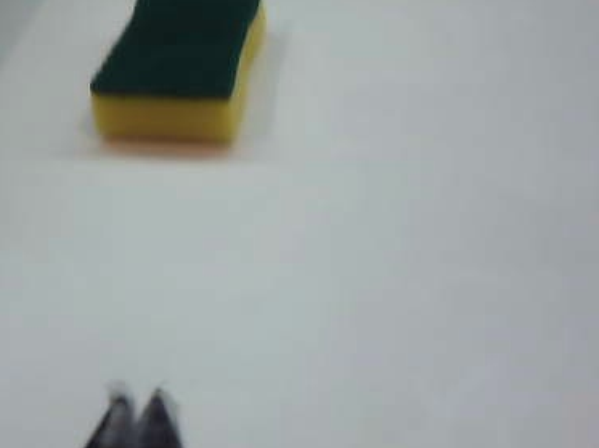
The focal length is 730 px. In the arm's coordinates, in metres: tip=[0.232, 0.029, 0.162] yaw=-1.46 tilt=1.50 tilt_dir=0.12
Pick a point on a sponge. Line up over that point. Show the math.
Sponge: at (172, 81)
Going straight down, the gripper lands: below the picture
Gap right in the picture ≈ -0.025 m
Gap up in the picture ≈ 0.235 m
Picture right, in the arm's axes = (cos(yaw), sin(yaw)) = (cos(-1.46), sin(-1.46)) = (0.111, -0.994)
Picture up, in the arm's axes = (-sin(yaw), cos(yaw)) = (0.994, 0.111)
Move = gap right * picture right + gap up * picture up = -0.025 * (0.111, -0.994) + 0.235 * (0.994, 0.111) = (0.231, 0.051) m
Target = tip + move = (0.232, 0.029) + (0.231, 0.051) = (0.463, 0.080) m
Distance to move = sqrt(0.231^2 + 0.051^2) = 0.237 m
Lined up already (within 0.02 m)? 0.237 >= 0.02, so no
